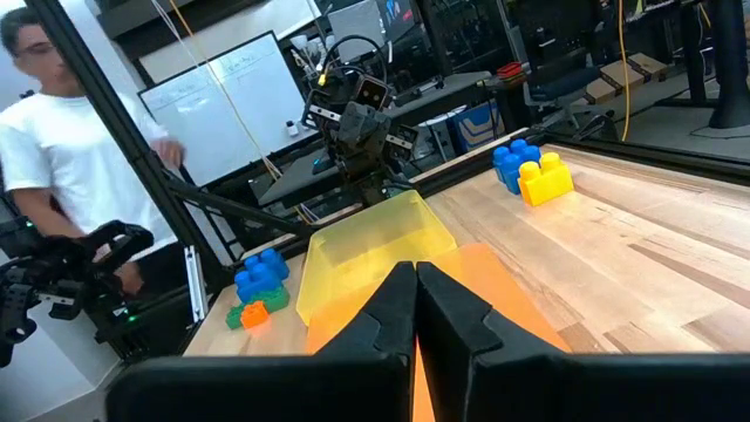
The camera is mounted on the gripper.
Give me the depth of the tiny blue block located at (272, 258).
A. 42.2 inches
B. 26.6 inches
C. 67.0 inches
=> B.
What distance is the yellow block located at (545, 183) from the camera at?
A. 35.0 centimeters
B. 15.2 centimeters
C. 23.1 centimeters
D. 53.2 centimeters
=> D.
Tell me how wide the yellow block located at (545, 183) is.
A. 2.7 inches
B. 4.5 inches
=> A.
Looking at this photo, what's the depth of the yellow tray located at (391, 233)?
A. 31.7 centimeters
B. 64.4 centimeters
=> B.
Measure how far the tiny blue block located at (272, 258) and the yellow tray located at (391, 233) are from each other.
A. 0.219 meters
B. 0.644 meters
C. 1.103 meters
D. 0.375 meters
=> A.
